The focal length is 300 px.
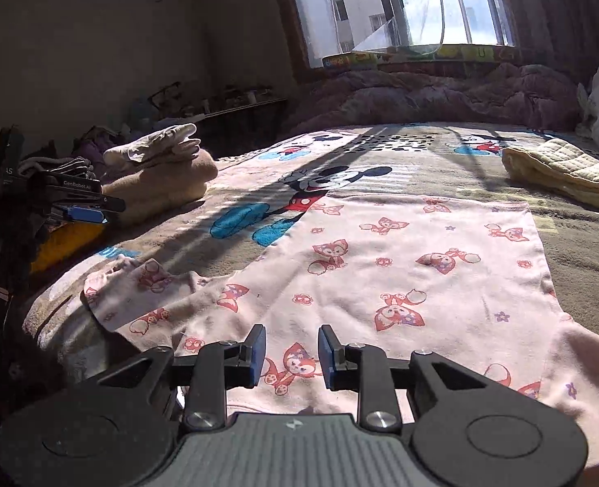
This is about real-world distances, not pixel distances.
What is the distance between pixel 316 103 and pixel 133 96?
44.89 inches

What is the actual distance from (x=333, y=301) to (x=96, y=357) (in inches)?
8.55

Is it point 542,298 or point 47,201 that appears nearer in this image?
point 542,298

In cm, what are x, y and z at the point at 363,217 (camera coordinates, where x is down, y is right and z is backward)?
(-3.1, 7.6, -35.6)

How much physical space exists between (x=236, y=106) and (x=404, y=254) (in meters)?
1.791

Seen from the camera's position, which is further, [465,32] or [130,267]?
[465,32]

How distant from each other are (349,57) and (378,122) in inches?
23.96

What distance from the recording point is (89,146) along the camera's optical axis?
0.977 meters

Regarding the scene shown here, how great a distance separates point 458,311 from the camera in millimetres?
192

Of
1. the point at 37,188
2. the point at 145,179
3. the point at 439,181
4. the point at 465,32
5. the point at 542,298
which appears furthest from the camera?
the point at 465,32

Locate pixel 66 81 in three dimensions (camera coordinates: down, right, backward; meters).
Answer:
(-0.948, -1.299, -1.157)

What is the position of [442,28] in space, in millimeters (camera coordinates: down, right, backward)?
(-1134, 749, -1167)

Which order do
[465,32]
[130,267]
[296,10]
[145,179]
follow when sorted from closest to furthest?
[130,267]
[145,179]
[465,32]
[296,10]

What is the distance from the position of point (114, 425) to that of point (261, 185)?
0.584 m

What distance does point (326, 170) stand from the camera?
24.32 inches

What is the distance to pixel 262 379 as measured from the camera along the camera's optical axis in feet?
0.581

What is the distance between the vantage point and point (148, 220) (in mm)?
546

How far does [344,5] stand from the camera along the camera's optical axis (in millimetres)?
1451

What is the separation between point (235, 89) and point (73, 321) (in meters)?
2.159

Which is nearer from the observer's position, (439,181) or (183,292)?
(183,292)

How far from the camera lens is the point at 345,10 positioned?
1.466 metres

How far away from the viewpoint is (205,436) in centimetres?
4.6

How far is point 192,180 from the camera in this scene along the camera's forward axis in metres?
0.563
